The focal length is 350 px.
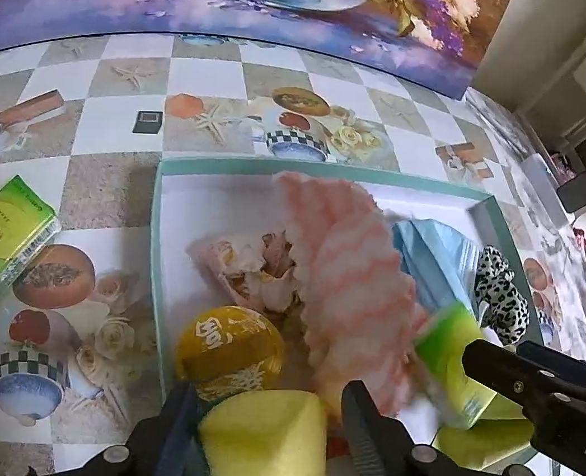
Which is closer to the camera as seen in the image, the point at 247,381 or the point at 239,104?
the point at 247,381

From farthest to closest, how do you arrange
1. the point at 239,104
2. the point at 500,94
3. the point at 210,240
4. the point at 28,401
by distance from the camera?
the point at 500,94 > the point at 239,104 > the point at 210,240 > the point at 28,401

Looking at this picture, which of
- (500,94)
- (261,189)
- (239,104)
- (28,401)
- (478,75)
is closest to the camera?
(28,401)

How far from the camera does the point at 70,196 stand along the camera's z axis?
185 mm

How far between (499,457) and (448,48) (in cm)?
45.3

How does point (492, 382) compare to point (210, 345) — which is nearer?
point (492, 382)

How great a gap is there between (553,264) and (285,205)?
383 millimetres

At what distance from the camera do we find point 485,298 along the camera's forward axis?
8.89 inches

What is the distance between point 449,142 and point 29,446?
45.7 cm

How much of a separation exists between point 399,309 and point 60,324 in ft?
0.561

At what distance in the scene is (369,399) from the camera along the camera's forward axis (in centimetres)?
9.5

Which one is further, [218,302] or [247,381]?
[218,302]

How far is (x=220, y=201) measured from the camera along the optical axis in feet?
0.696

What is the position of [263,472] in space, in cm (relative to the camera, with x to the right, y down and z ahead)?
(-0.8, 7.2, 8.8)

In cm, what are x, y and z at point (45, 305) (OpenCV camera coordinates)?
(-13.6, 3.1, 15.1)

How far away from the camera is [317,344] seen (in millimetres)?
154

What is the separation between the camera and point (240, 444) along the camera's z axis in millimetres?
92

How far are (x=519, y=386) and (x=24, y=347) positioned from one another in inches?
9.49

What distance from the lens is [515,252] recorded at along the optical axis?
270 millimetres

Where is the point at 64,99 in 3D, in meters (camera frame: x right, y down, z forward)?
(-0.180, -0.123, 0.220)

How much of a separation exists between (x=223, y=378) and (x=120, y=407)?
0.190 ft

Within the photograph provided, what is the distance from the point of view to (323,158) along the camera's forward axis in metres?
0.269

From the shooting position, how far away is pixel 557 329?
0.300 meters
